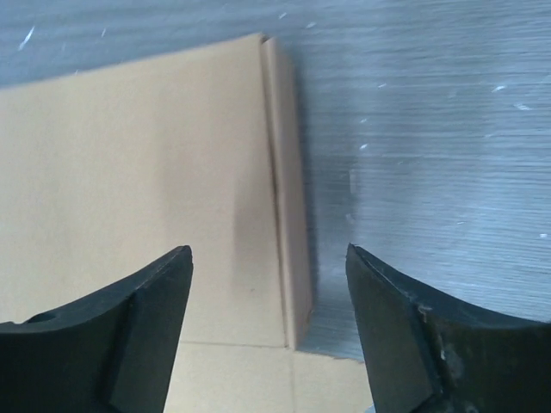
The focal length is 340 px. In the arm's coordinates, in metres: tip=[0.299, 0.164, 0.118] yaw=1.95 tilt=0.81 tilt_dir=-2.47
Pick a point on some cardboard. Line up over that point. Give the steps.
Cardboard: pixel (133, 161)
Spot straight below the gripper: (293, 230)
Offset right in the picture ≈ -0.101 m
Offset up in the picture ≈ 0.043 m
Picture right, in the arm's axes = (cos(yaw), sin(yaw)) = (cos(1.95), sin(1.95)) = (-0.370, 0.929)
Picture up, in the arm's axes = (-sin(yaw), cos(yaw)) = (-0.929, -0.370)
Move = offset right * picture right + offset up * picture up = -0.101 * (-0.370, 0.929) + 0.043 * (-0.929, -0.370) = (-0.003, -0.110) m
New position = tip + move = (0.299, 0.164) + (-0.003, -0.110) = (0.296, 0.054) m
Length of the move = sqrt((-0.003)^2 + (-0.110)^2) = 0.110 m
Lined up before the move (within 0.02 m)? 0.110 >= 0.02, so no
